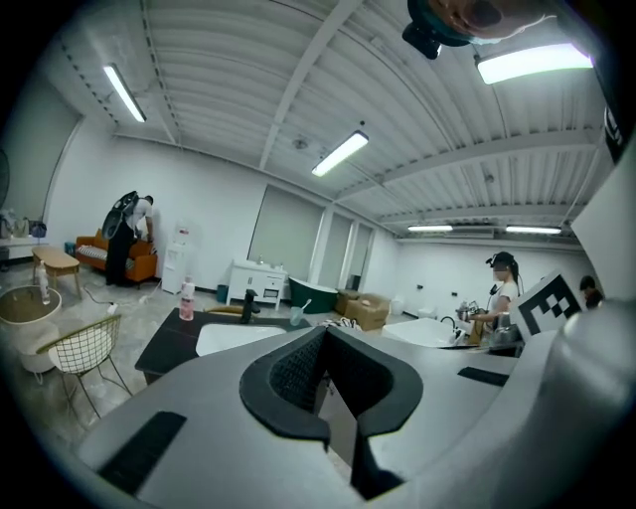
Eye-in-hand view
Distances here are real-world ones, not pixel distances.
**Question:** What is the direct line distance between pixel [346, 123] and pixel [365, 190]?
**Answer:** The distance is about 4.6 feet.

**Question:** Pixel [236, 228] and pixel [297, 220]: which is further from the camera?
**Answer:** Pixel [297, 220] is more distant.

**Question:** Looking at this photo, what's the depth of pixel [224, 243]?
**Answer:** Approximately 9.0 feet.

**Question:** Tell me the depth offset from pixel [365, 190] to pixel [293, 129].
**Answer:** Just about -3.4 feet.

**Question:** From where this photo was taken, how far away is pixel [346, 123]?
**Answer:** The camera is 5.0 feet from pixel [346, 123].

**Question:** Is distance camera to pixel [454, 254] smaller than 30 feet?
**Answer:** yes

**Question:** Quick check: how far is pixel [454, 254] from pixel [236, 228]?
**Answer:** 18.4 feet

